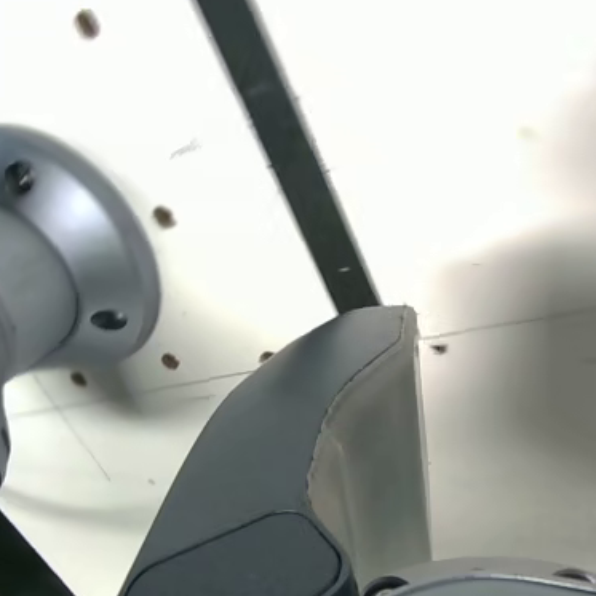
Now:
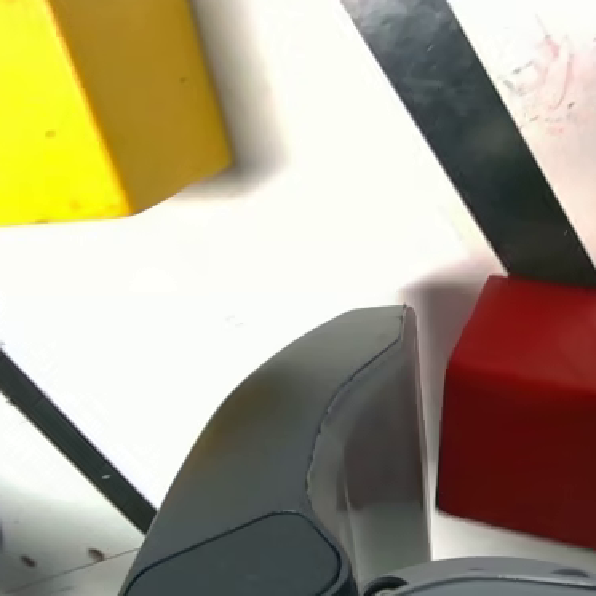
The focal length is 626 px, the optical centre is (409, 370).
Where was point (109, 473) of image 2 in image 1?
[349, 266]
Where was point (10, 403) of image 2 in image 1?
[269, 169]
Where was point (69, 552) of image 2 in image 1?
[230, 355]
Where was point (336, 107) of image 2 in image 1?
out of view
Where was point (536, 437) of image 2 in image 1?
out of view
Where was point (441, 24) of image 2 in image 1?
out of view
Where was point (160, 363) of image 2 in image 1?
[494, 148]
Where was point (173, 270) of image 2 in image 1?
[574, 49]
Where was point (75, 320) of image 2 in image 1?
[417, 84]
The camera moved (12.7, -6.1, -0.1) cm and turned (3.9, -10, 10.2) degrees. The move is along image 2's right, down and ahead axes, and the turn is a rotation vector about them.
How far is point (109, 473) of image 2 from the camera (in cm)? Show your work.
Match in image 1: (349, 266)
Lens distortion: small
Corrected for the turn = (349, 266) rotated by (-3.9, 10, -10.2) degrees = (445, 312)
Shift in x = 445 - 109 = 336 px
Pixels from centre = 445 - 409 = 36 px
Depth = (focal length × move right - pixels from centre × move ahead) / shift = (626 × 12.7 - 36 × (-0.1)) / 336 = (7950.2 - (-3.6)) / 336 = 7953.8 / 336 = 23.7 cm
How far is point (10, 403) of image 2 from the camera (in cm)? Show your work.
Match in image 1: (269, 169)
Lens distortion: small
Corrected for the turn = (269, 169) rotated by (-3.9, 10, -10.2) degrees = (354, 237)
Shift in x = 354 - 10 = 344 px
Pixels from centre = 354 - 409 = -55 px
Depth = (focal length × move right - pixels from centre × move ahead) / shift = (626 × 12.7 - (-55) × (-0.1)) / 344 = (7950.2 - 5.5) / 344 = 7944.7 / 344 = 23.1 cm
